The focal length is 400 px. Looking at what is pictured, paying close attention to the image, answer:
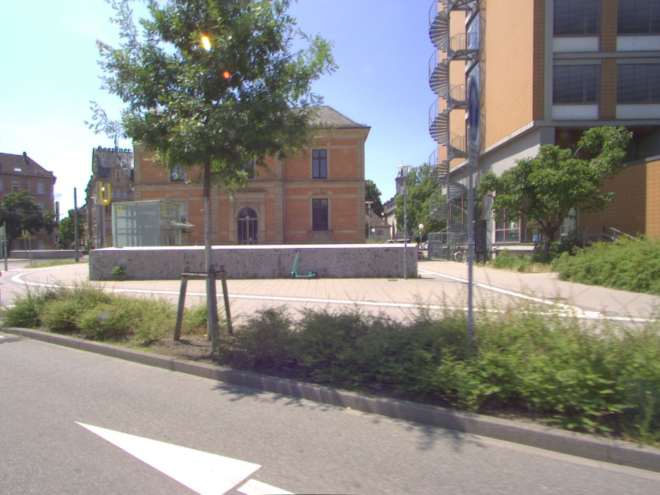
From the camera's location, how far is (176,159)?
19.1ft

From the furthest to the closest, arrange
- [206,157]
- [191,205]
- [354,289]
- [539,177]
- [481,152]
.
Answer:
[191,205] > [539,177] > [354,289] > [206,157] > [481,152]

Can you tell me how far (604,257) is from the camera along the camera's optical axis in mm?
13697

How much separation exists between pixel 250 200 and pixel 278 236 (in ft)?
12.2

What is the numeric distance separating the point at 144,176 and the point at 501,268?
95.5 ft

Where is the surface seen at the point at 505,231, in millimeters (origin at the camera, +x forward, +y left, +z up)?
(27020, -11343, 1019)

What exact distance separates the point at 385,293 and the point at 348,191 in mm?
23800

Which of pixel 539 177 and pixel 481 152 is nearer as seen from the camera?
pixel 481 152

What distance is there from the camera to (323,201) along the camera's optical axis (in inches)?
1385

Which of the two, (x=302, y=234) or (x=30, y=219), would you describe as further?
(x=30, y=219)

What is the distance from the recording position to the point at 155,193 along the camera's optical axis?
34.5 metres

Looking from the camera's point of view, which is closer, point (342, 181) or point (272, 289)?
point (272, 289)

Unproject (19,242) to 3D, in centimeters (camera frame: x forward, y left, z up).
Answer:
(7645, 6115, 94)

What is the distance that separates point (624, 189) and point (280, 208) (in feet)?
74.8

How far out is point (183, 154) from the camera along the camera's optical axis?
5.43 metres

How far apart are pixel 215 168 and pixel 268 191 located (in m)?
27.7

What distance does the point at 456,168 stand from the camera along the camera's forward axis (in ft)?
117

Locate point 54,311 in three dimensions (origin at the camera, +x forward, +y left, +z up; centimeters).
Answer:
(725, 514, -115)

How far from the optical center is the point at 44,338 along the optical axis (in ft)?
22.8

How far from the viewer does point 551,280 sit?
624 inches

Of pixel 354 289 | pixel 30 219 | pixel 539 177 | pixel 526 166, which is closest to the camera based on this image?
pixel 354 289

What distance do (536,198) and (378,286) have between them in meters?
12.8

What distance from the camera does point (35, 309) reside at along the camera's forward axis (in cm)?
804
